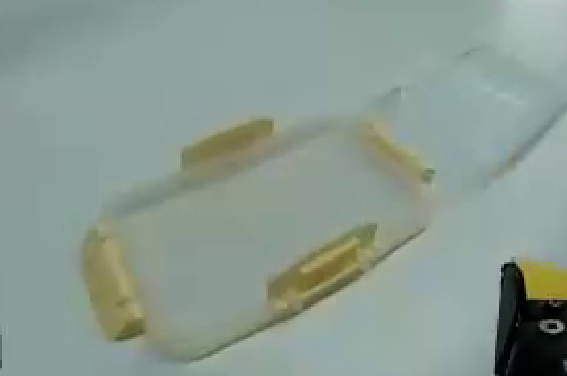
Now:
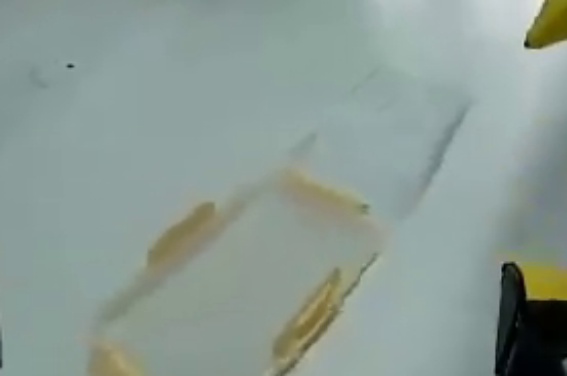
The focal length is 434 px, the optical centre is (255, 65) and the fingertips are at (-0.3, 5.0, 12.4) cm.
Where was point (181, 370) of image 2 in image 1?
[170, 283]
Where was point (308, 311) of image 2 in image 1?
[319, 260]
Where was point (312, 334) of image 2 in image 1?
[324, 287]
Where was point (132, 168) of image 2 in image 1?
[206, 78]
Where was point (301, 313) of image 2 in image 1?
[310, 260]
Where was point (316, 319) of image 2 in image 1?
[330, 272]
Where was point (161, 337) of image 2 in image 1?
[166, 244]
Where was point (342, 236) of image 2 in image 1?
[396, 196]
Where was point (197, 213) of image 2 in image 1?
[249, 127]
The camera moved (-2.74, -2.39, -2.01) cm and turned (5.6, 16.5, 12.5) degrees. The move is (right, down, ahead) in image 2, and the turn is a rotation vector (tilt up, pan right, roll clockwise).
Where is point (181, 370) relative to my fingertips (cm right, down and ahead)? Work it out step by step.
Same point in image 1: (170, 283)
Lens distortion: too large to triangulate
Depth by eye ≈ 18.9 cm
Right of the camera ≈ -4.0 cm
Down from the camera ≈ 16.5 cm
Offset = (right, down, depth) - fingertips = (-4.0, 16.5, 18.9) - (-0.3, 5.0, 12.4) = (-3.7, 11.5, 6.5) cm
Would closing now pinch that exact spot? no
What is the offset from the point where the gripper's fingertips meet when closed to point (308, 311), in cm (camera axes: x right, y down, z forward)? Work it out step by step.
Same point in image 1: (319, 260)
Lens distortion: noticeable, but triangulation still works here
Without the rotation = (319, 260) rotated by (-5.6, -16.5, -12.5) degrees = (241, 304)
Parallax in x = 241 - 308 = -67 px
Pixels from centre = 241 - 255 = -14 px
Depth = (focal length · move right - pixels from centre · move ahead) / parallax = (434 · (-2.74) - (-14) · (-2.01)) / (-67) = (-1189.16 - 28.14) / (-67) = -1217.3 / (-67) = 18.2 cm
Right of the camera ≈ 2.5 cm
Down from the camera ≈ 11.8 cm
Offset = (right, down, depth) - fingertips = (2.5, 11.8, 18.2) - (-0.3, 5.0, 12.4) = (2.8, 6.8, 5.8) cm
Would closing now pinch that exact spot? no
